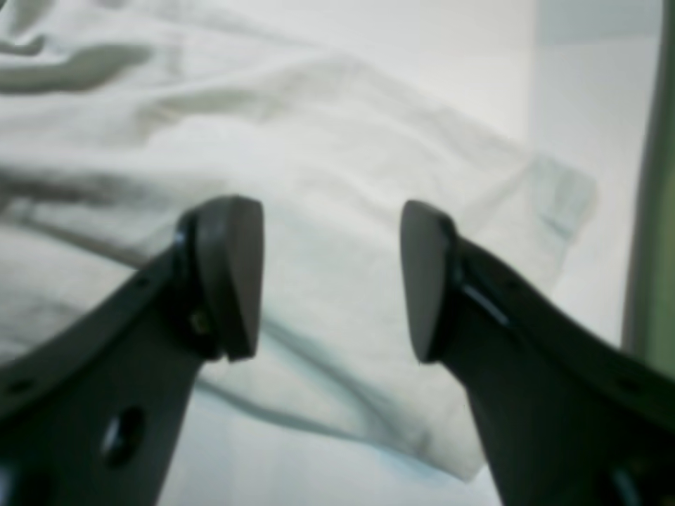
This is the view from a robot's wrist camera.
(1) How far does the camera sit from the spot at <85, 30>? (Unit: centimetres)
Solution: 22.6 cm
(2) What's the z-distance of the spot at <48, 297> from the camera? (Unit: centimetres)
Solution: 20.4 cm
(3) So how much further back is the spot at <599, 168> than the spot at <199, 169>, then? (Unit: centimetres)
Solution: 4.9 cm
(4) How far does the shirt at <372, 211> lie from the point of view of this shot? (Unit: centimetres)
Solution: 24.2 cm
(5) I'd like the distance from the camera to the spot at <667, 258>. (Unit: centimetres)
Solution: 27.3 cm
